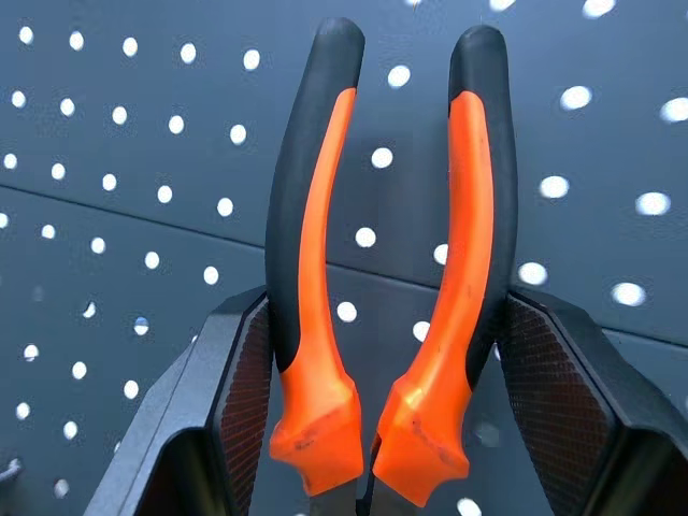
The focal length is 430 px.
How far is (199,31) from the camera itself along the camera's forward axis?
150 mm

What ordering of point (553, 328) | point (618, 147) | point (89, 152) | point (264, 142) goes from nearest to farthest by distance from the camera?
1. point (553, 328)
2. point (618, 147)
3. point (264, 142)
4. point (89, 152)

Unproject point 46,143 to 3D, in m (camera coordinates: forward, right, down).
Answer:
(0.169, -0.119, -0.047)

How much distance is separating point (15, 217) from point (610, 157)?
215 mm

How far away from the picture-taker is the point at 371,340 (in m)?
0.13

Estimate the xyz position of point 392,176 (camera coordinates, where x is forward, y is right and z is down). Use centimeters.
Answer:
(13.2, 1.7, -2.6)

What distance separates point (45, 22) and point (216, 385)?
0.19 m

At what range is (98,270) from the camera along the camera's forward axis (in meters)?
0.16

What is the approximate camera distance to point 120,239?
0.515ft

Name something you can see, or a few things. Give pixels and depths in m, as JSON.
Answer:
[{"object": "pliers", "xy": [466, 237], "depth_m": 0.082}]

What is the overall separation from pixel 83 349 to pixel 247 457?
0.410 feet

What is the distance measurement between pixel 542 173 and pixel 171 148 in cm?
12.4

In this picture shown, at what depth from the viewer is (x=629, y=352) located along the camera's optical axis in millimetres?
112

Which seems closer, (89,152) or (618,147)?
(618,147)

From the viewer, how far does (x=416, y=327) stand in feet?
0.42

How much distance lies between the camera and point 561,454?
0.225ft

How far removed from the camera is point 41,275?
6.60 inches
